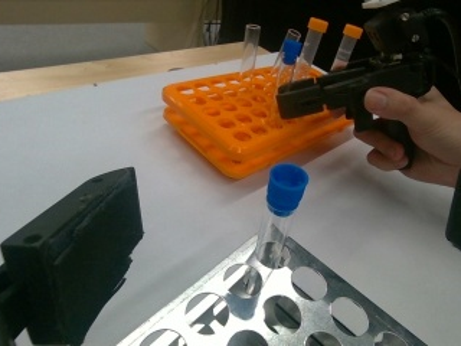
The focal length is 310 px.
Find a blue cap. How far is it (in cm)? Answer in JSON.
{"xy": [288, 178], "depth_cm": 13.7}
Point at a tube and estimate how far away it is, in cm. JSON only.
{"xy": [353, 32], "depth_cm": 36.5}
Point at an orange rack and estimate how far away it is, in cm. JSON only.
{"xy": [221, 110], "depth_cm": 31.4}
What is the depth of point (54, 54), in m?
1.754
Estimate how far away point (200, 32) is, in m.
1.809
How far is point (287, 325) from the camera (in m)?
0.138
